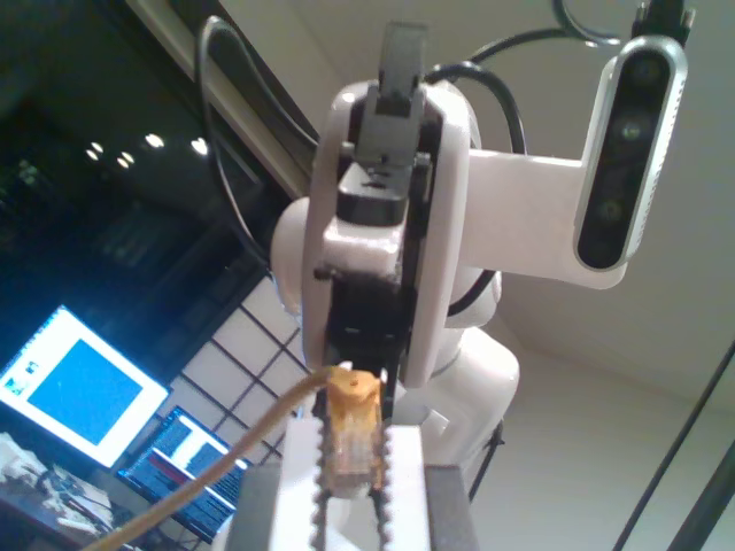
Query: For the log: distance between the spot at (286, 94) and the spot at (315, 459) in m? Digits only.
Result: 2.41
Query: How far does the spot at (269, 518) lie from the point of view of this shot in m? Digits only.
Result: 0.11
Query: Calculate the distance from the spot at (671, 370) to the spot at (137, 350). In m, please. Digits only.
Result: 2.02
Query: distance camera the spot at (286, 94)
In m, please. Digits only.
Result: 2.42
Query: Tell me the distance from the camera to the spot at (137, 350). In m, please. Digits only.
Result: 2.52
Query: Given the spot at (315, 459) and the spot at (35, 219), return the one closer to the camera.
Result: spot at (315, 459)
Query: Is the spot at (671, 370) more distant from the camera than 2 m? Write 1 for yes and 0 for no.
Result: 1
